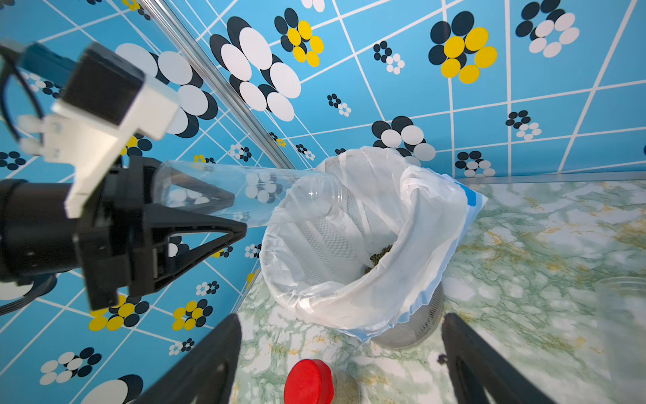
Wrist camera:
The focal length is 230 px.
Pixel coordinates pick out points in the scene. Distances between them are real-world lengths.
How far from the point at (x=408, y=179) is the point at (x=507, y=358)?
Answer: 30.2 cm
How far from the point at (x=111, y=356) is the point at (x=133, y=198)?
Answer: 60.2 cm
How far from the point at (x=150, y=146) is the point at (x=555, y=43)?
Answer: 82.7 cm
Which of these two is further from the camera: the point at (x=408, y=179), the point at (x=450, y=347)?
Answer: the point at (x=408, y=179)
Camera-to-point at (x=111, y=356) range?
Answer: 50.9 cm
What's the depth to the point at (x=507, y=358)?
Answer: 33.5 cm
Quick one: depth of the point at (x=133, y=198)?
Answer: 16.2 cm
